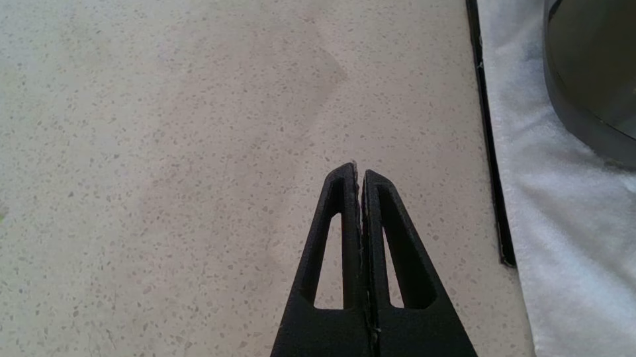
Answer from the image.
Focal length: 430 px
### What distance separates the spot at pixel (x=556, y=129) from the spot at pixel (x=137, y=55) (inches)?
That's roughly 14.9 in.

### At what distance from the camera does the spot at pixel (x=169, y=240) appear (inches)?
The camera is 12.1 in from the spot at pixel (x=169, y=240).

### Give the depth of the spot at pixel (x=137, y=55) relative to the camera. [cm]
40.7 cm, roughly.

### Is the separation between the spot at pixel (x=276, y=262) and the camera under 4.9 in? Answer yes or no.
No.

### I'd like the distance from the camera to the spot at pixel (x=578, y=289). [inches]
11.7 in from the camera.

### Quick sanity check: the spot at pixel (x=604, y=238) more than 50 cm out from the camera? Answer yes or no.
No.

